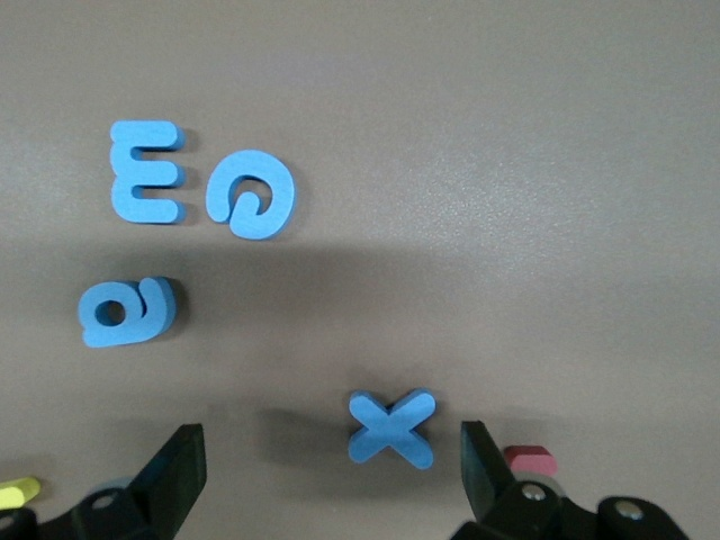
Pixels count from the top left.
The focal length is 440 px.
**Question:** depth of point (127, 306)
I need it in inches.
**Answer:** about 6.3 inches

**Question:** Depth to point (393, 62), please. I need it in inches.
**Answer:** about 6.2 inches

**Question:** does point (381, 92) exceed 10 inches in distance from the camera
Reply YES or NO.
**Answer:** NO

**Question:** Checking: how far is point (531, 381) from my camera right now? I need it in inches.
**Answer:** about 6.5 inches

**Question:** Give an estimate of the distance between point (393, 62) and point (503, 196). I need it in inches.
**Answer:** about 2.5 inches

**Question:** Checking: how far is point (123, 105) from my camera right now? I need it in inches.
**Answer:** about 6.4 inches

